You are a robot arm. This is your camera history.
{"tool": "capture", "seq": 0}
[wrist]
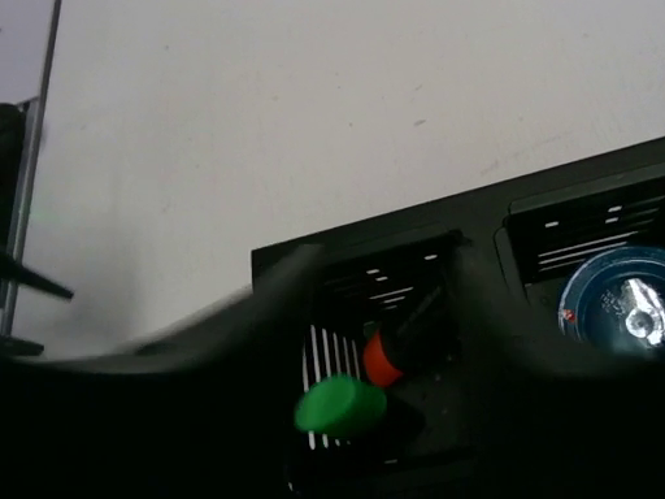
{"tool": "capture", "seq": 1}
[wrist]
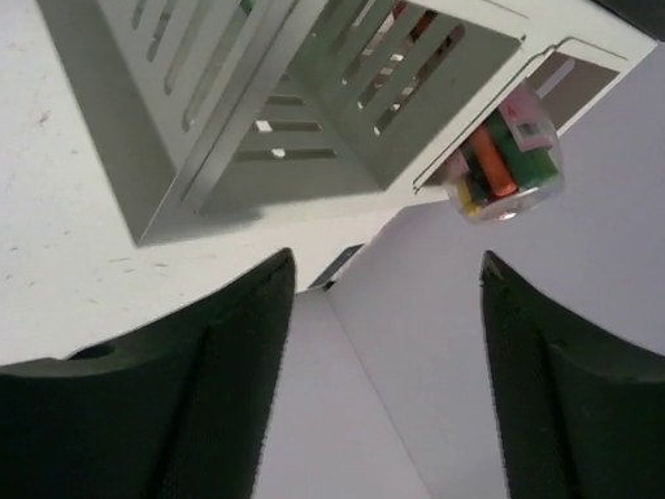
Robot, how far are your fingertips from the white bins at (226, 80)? 69 mm
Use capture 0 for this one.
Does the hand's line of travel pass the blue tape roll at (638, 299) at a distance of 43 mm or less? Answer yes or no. No
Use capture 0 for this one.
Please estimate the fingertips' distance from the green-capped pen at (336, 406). 66 mm
